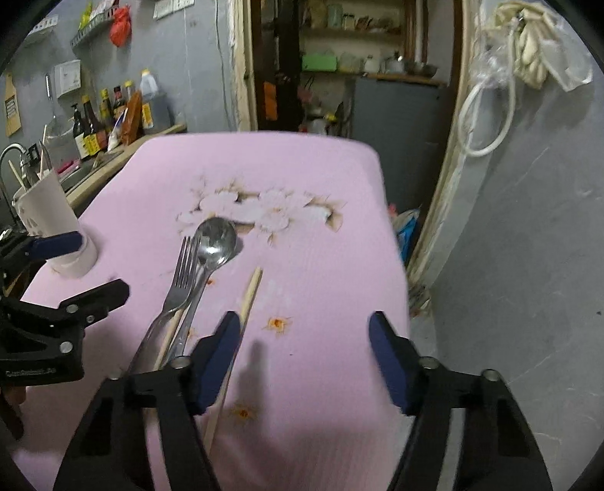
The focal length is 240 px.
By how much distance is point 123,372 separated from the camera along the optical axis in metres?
0.113

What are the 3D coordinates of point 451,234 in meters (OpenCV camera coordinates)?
(0.590, -0.049, 0.800)

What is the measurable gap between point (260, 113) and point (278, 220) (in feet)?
2.266

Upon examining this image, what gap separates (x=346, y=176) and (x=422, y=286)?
37.19 inches

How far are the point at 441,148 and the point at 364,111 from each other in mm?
379

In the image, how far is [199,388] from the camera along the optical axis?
2.48 inches

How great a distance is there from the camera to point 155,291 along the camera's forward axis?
17.0cm

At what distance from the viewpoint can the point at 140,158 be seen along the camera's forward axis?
370mm

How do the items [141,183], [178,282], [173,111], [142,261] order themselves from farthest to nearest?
1. [173,111]
2. [141,183]
3. [142,261]
4. [178,282]

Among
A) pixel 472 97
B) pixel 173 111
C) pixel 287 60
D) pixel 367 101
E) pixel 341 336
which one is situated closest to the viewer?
pixel 341 336

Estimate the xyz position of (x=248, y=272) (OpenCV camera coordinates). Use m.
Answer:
(-0.042, 0.022, 0.183)

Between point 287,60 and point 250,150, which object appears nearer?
point 250,150

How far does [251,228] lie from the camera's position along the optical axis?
226 mm

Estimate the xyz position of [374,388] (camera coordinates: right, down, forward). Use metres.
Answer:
(0.043, 0.084, 0.117)

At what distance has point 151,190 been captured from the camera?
30.6 cm

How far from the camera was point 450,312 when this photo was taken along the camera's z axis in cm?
77.2

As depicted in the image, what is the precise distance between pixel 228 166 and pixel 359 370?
0.331 m

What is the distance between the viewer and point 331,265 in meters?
0.187

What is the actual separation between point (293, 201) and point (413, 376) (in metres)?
0.226

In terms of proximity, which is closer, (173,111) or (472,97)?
(472,97)

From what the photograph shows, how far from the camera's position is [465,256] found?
724 mm

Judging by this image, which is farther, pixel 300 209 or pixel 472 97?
pixel 472 97

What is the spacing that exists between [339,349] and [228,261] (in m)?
0.115
